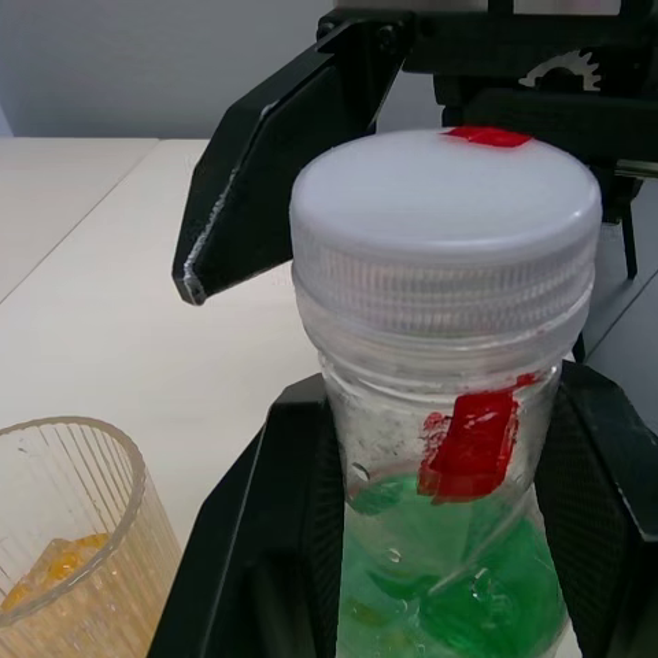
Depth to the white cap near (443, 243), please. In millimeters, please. 54
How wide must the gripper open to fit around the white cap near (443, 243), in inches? 1.3
